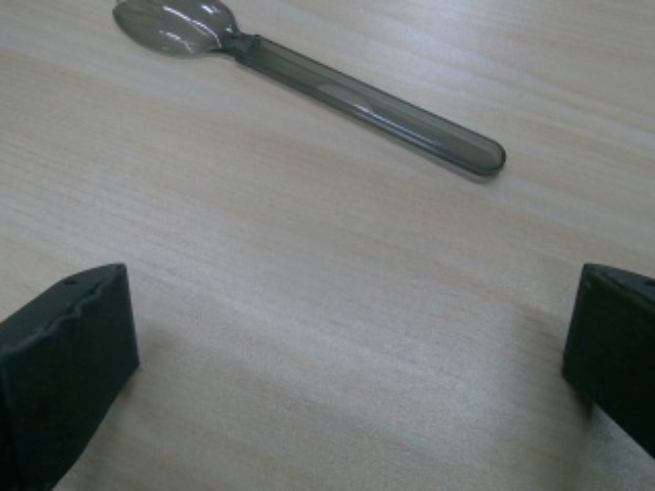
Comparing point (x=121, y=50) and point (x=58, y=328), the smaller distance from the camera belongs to point (x=58, y=328).
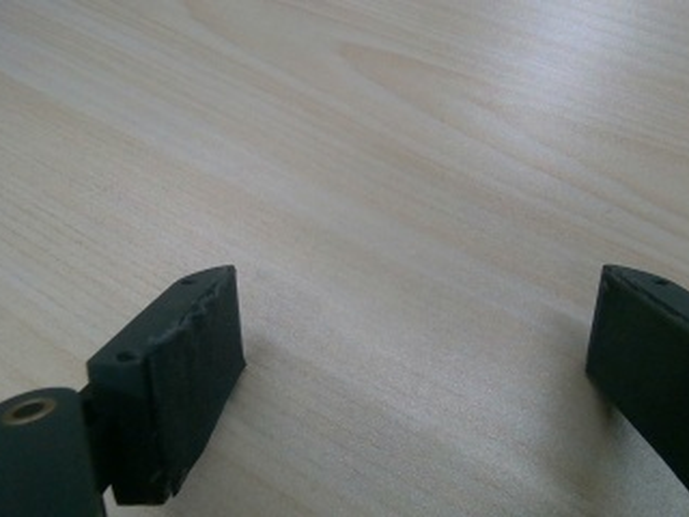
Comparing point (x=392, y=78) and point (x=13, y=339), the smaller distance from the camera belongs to point (x=13, y=339).
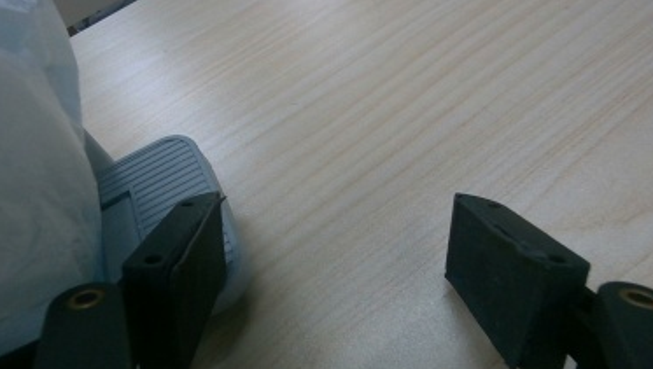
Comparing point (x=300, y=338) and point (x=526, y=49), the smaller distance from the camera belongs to point (x=300, y=338).
